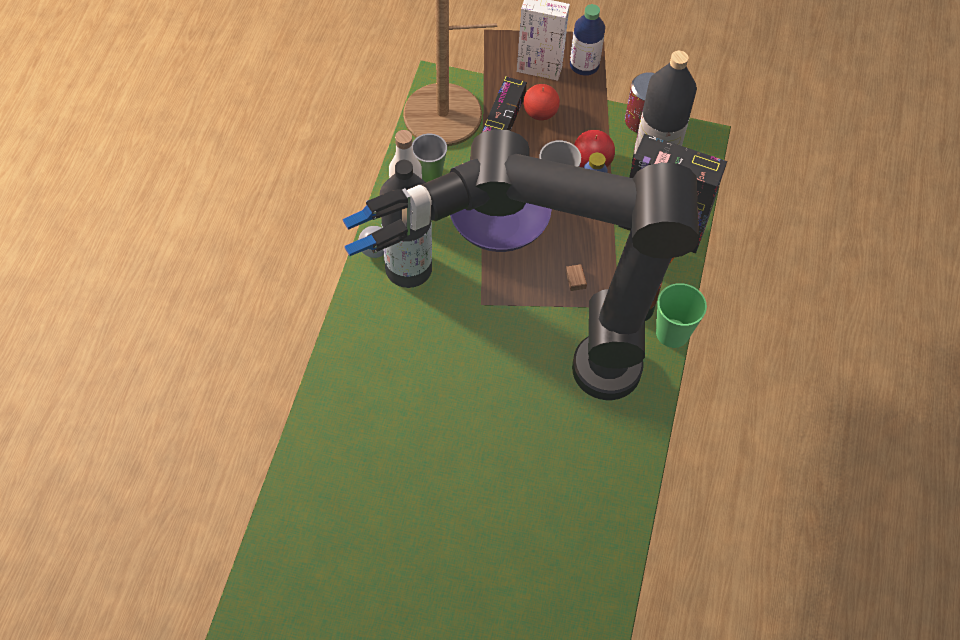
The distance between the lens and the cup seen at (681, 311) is 2.21 m.
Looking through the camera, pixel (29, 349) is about 3.15 m away.
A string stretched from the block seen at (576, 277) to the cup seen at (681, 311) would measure 0.20 m.
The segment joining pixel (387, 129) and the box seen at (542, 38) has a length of 1.18 m.
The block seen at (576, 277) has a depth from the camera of 2.26 m.
